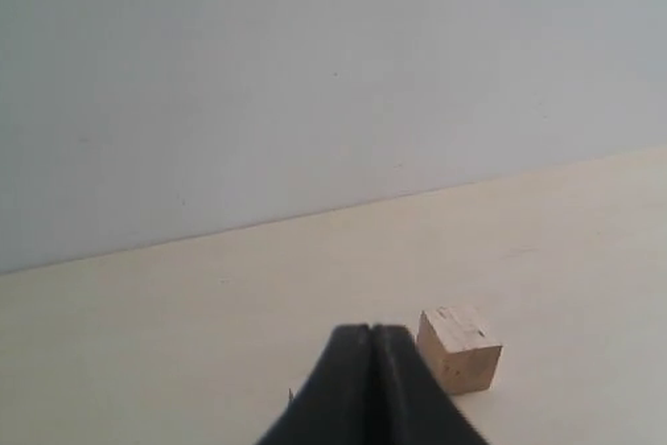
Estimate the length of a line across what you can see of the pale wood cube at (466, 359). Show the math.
True size: about 7.8 cm
Edge pixels: (433, 309), (486, 388)
Apparent size = sqrt((486 - 433)^2 + (388 - 309)^2) = 95 px
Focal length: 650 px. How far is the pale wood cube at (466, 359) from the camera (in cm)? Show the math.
Depth = focal length * true size / apparent size = 650 * 7.8 / 95 = 53.4 cm
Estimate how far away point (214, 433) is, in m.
0.470
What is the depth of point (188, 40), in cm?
55.3
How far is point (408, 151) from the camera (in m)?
0.743
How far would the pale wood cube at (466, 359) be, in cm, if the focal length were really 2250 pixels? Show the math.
Depth = focal length * true size / apparent size = 2250 * 7.8 / 95 = 184.7 cm
